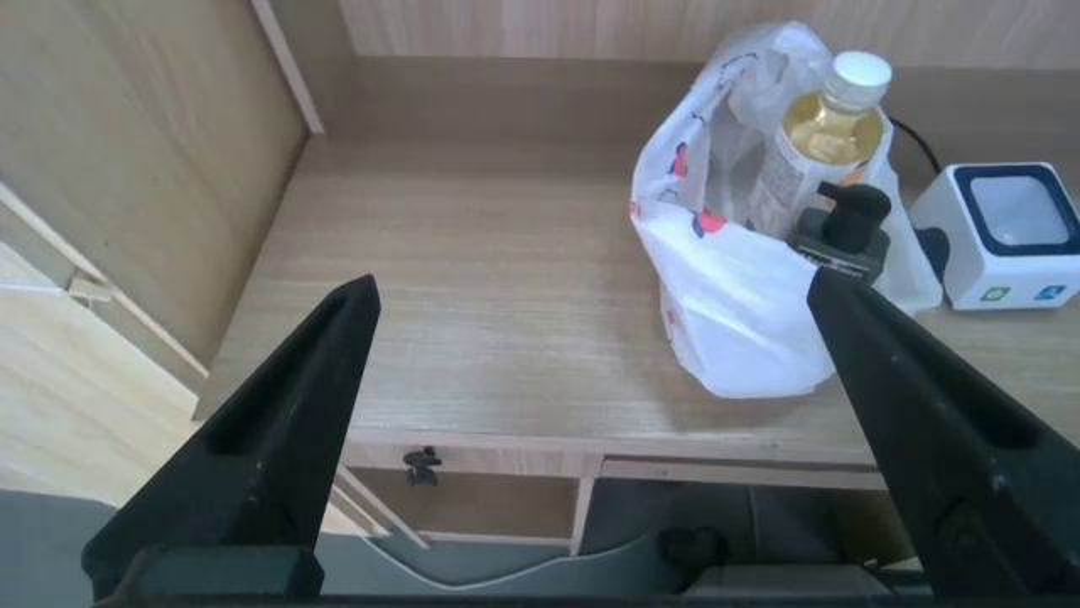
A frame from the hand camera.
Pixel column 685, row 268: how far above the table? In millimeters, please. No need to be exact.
97
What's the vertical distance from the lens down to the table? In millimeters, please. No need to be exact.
397
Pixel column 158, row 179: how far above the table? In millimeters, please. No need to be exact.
105
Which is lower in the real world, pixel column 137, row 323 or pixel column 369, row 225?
pixel column 369, row 225
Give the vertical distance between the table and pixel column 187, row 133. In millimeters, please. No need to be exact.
107
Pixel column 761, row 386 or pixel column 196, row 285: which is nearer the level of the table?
pixel column 196, row 285
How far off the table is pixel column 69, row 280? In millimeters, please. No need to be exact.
108
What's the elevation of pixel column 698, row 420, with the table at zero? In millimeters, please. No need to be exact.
0
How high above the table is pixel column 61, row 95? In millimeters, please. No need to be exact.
188
